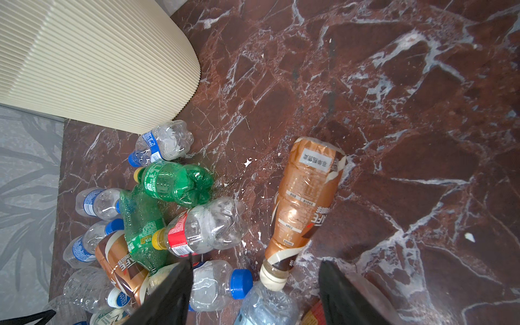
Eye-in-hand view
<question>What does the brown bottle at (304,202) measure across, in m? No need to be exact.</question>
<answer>I'd estimate 0.05 meters.</answer>
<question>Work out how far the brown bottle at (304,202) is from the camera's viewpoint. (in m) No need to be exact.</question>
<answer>It's roughly 0.18 meters from the lens.</answer>
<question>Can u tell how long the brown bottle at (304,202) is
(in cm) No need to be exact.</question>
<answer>It's 17 centimeters long.</answer>
